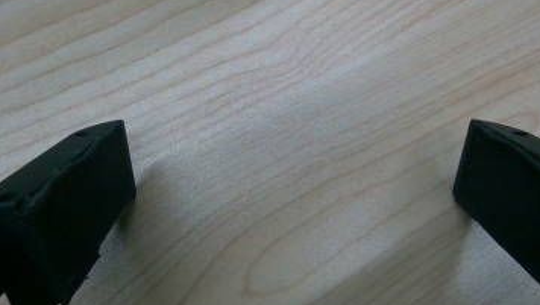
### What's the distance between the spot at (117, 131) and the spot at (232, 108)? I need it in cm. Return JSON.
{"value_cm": 3.8}

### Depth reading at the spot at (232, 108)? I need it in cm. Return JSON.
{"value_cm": 10.7}

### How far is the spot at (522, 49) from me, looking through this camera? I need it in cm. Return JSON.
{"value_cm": 11.4}

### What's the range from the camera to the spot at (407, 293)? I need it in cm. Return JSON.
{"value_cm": 8.8}

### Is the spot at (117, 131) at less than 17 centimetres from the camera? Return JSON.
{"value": true}

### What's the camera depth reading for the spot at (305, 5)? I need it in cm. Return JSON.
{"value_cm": 12.1}

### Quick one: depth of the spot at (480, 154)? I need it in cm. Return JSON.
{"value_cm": 7.7}

